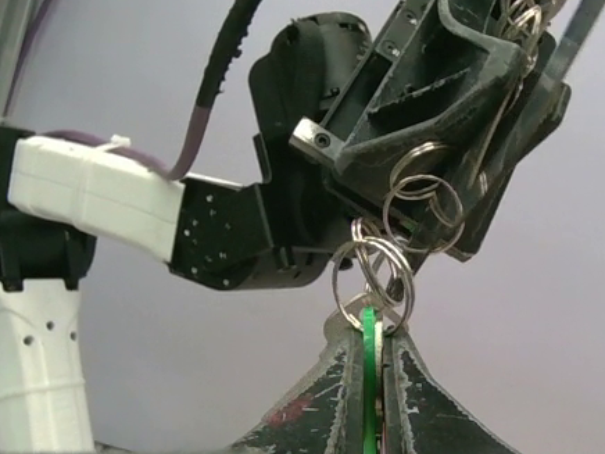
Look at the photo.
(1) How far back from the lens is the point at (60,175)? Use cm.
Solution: The distance between the lens and the point at (60,175) is 43.7 cm.
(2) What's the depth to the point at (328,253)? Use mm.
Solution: Seen from the camera, the point at (328,253) lies at a depth of 340 mm.
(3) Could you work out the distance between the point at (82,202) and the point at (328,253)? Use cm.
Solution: The Euclidean distance from the point at (82,202) to the point at (328,253) measures 18.3 cm.
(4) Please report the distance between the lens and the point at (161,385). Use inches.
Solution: The camera is separated from the point at (161,385) by 30.4 in.
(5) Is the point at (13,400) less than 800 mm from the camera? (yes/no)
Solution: yes
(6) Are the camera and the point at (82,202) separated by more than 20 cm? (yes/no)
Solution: yes
